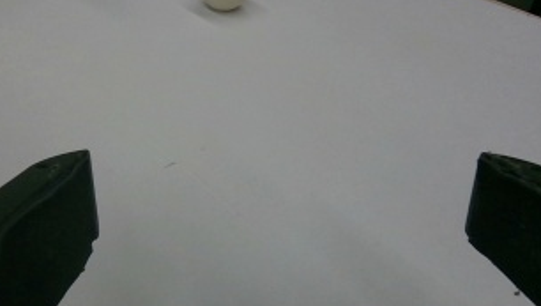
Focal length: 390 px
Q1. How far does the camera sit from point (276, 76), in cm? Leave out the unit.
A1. 25.1

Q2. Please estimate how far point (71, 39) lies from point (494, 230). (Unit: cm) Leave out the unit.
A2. 25.5

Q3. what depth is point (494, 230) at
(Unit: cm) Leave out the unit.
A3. 8.5

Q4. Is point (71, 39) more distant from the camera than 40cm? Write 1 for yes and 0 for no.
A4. 0

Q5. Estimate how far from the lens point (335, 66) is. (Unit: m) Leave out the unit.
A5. 0.271

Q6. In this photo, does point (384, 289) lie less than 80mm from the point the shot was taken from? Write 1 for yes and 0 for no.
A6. 0

